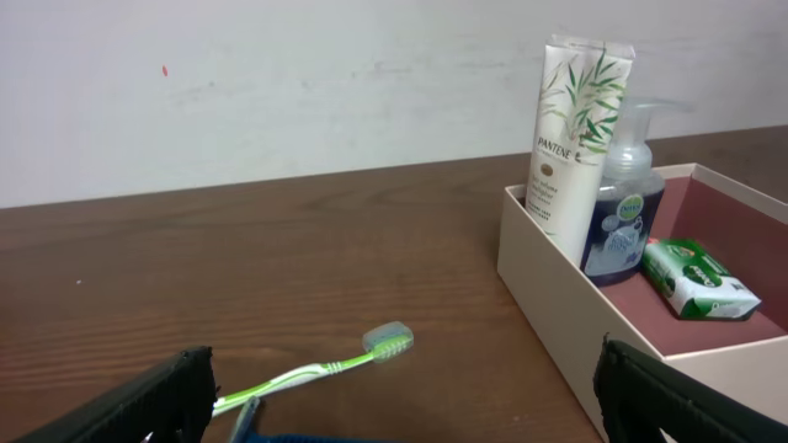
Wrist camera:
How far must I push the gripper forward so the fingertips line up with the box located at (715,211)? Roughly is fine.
About 10 in.
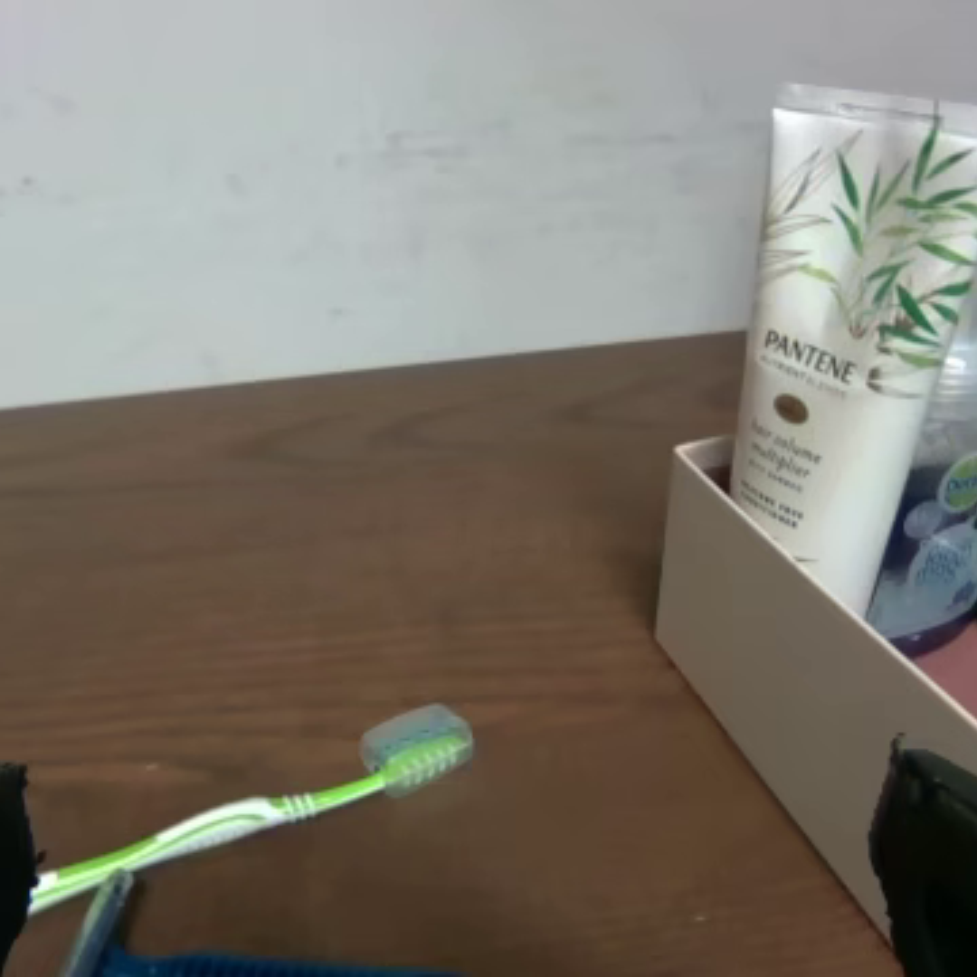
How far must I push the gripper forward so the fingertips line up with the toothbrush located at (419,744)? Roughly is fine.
About 7 in.
